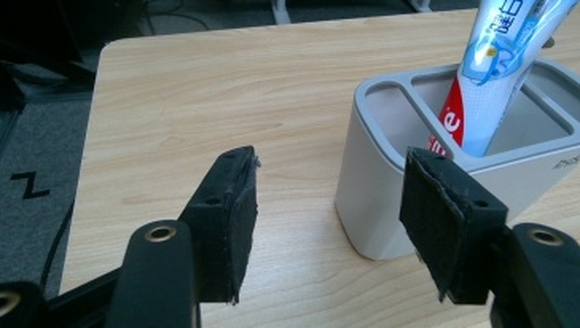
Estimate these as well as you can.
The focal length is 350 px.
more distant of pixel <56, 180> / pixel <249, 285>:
pixel <56, 180>
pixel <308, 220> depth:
27 centimetres
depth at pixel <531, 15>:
18 centimetres
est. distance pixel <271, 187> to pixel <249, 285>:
8 centimetres
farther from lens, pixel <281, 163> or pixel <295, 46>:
pixel <295, 46>
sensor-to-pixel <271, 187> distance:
29 centimetres
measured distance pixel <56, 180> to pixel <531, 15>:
116 centimetres
